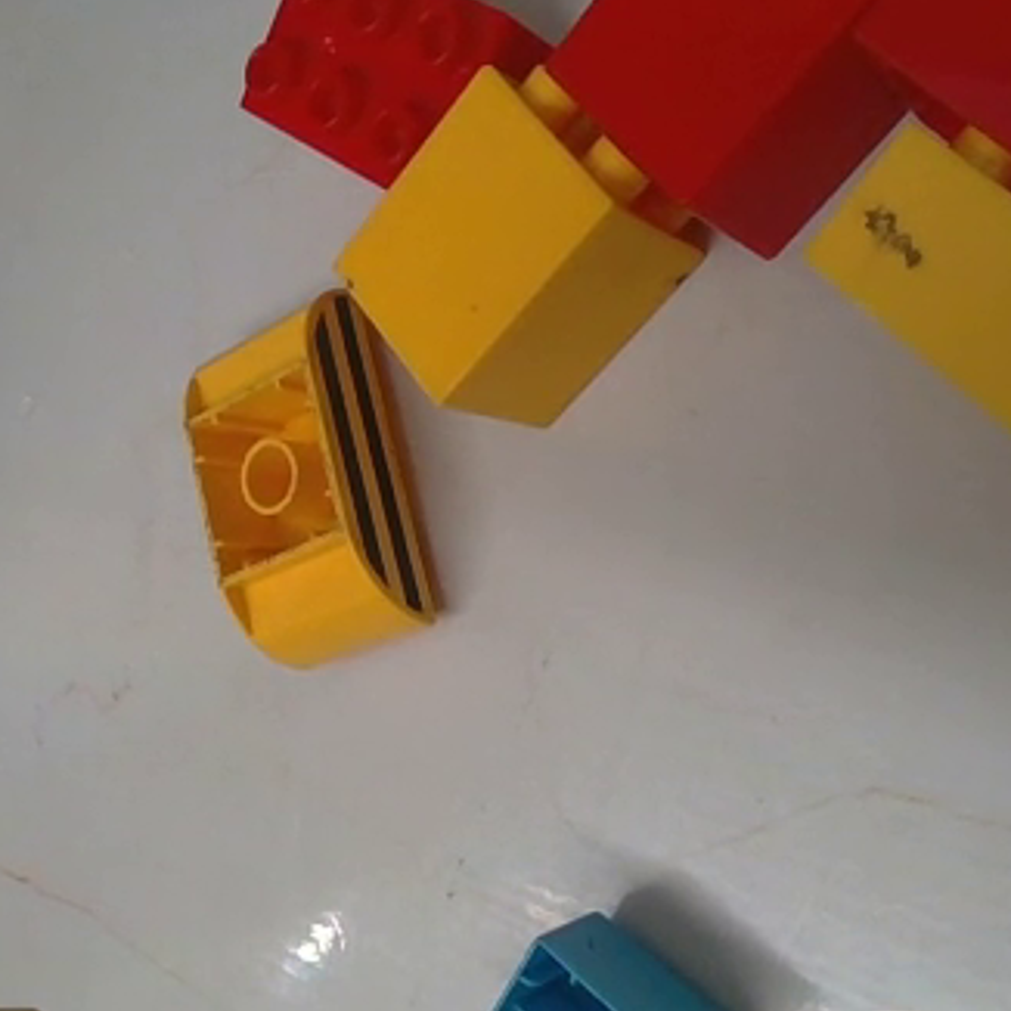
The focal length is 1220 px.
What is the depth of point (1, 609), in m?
0.29
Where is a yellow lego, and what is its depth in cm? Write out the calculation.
Location: (516, 258)
Opposite edges: (406, 365), (610, 145)
Size in pixels = √((610 - 406)² + (365 - 145)²) = 300 px
True size ≈ 4.2 cm
Distance from the camera = focal length · true size / size in pixels = 1220 · 4.2 / 300 = 17.1 cm
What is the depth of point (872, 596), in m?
0.17
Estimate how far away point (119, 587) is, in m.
0.27
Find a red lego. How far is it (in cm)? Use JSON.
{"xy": [370, 51], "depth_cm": 20.0}
